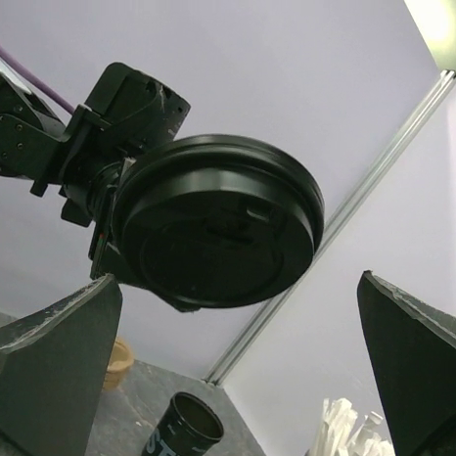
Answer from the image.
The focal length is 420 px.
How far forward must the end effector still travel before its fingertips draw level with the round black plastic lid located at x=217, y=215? around 1.2 in
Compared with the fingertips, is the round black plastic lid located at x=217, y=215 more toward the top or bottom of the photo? top
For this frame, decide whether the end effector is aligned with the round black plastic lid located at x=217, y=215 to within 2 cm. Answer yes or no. yes
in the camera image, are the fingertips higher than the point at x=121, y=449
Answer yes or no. yes
